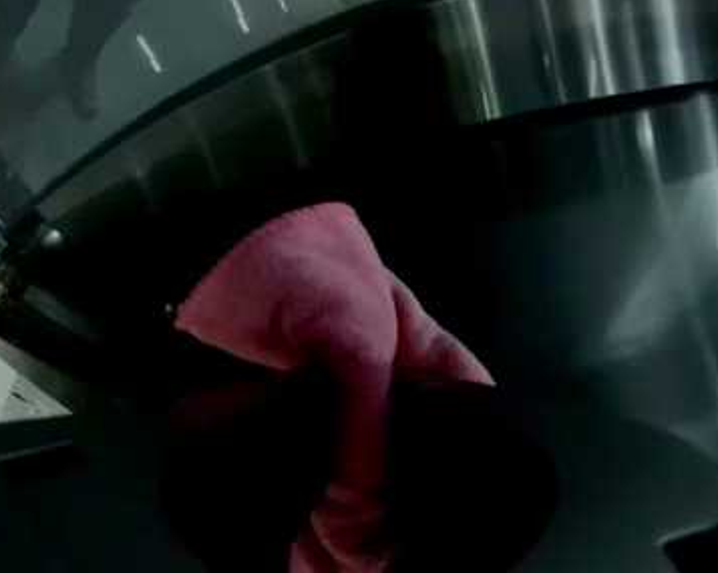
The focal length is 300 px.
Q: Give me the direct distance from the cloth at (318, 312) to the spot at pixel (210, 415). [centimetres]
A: 4.7 cm
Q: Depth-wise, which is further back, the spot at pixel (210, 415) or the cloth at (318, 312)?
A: the cloth at (318, 312)
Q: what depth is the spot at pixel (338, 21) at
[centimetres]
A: 13.8 cm
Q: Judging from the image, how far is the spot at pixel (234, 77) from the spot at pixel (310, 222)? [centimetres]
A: 15.6 cm
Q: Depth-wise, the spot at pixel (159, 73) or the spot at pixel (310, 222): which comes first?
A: the spot at pixel (310, 222)
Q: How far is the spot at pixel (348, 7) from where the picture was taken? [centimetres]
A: 13.3 cm
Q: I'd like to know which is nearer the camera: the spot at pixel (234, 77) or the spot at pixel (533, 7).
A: the spot at pixel (533, 7)
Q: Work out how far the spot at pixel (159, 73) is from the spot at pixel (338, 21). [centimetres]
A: 15.6 cm
